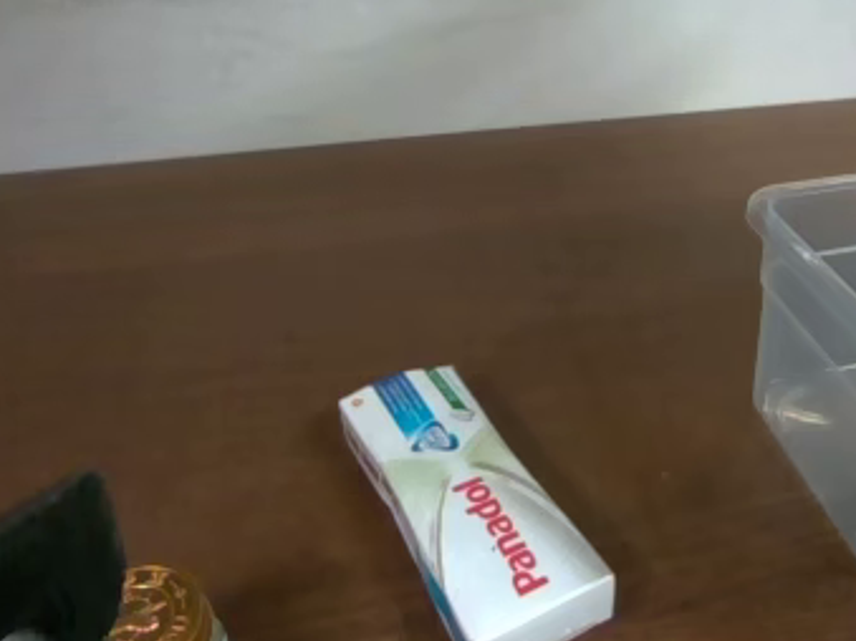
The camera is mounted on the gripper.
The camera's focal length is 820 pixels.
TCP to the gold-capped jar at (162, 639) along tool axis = 0.069 meters.
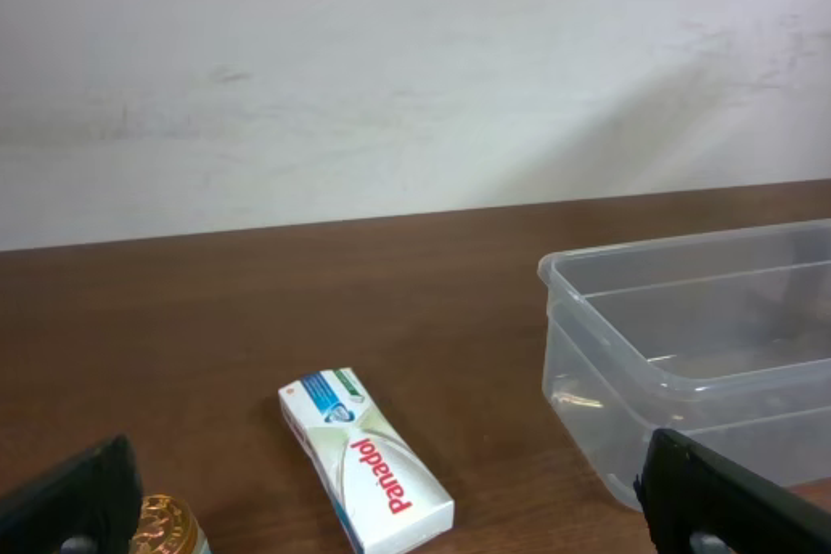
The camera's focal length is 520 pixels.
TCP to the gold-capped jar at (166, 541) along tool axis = 0.070 meters.
